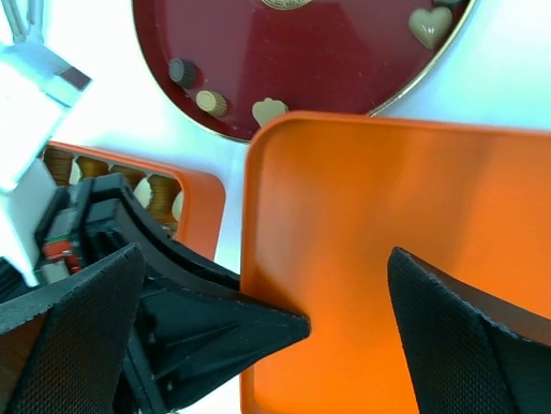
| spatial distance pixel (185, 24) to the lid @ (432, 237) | 0.306 metres |
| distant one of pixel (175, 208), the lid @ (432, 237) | pixel (175, 208) |
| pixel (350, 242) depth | 0.199 metres |
